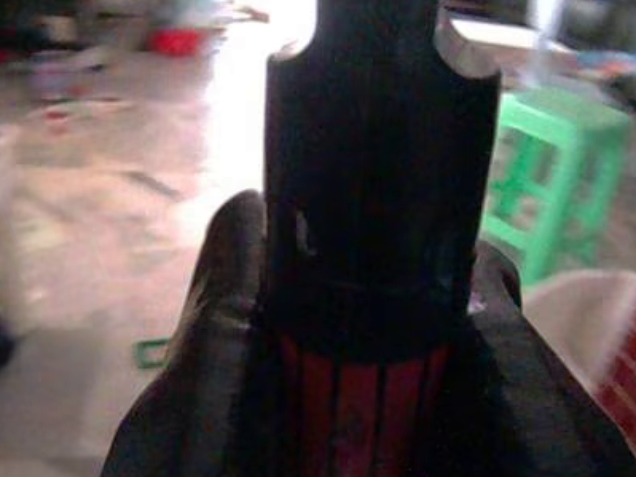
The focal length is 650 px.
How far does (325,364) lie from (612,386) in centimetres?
95.4

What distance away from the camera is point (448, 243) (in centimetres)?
6.7

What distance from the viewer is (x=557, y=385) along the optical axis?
0.064m

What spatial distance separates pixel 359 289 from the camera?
2.63 inches

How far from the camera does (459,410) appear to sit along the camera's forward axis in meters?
0.069

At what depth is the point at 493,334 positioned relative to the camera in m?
0.071

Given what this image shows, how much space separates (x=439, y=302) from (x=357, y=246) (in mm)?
11

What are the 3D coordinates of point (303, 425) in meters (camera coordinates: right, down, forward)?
(-0.002, 0.022, 0.075)

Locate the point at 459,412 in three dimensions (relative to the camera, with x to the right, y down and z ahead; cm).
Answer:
(1.5, 1.8, 6.9)

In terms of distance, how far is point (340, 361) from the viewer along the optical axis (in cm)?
7.0

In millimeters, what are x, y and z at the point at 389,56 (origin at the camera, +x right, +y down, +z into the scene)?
(7, -17, 61)

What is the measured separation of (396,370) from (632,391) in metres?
0.925

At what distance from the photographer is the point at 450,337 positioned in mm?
73

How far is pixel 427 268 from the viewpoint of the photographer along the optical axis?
6.7 centimetres

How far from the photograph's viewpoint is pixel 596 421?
0.199 ft
